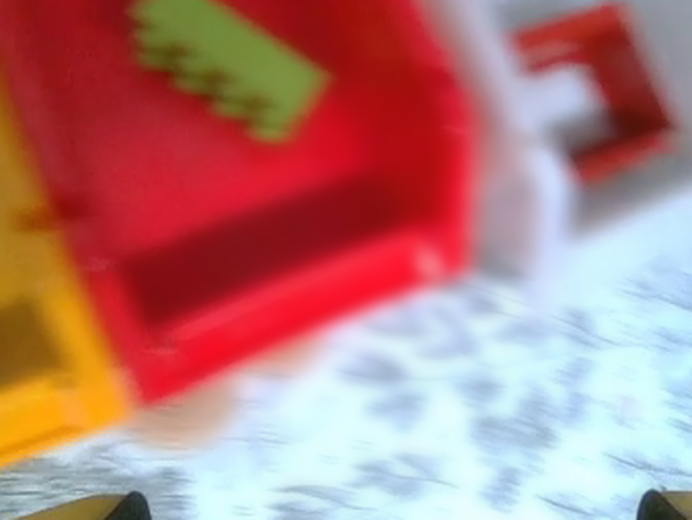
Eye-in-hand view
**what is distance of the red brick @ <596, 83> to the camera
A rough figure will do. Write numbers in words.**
three hundred thirty-five millimetres

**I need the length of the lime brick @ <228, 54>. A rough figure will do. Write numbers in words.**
sixty-six millimetres

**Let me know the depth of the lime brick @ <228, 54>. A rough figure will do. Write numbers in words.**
two hundred seventy millimetres

